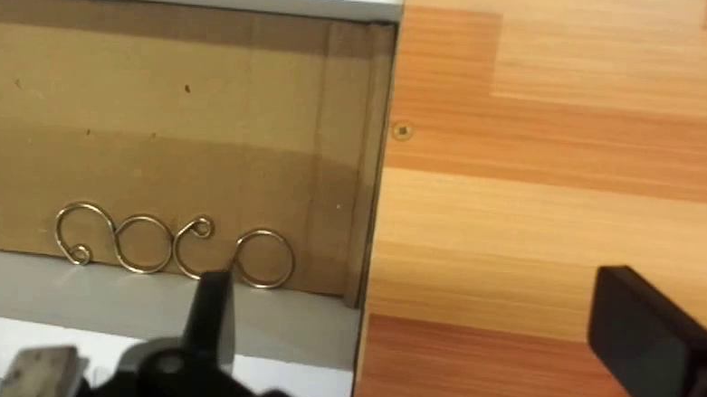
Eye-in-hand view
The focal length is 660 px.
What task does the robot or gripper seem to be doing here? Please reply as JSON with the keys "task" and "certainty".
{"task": "possibly reaching for or placing the curled metal wire piece", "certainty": "low"}
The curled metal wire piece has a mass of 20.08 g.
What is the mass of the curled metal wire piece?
The curled metal wire piece has a mass of 20.08 g.
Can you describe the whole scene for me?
A shiny metal wire piece bent into loops and curls lies against a tan, cardboard-like surface on the left, beside a grey edge. On the right is a wooden surface with strips in light and reddish-brown tones and a screw set into it. Dark, blurry parts that look like the gripper show along the bottom and at the right edge.
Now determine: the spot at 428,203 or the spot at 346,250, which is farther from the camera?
spot at 346,250
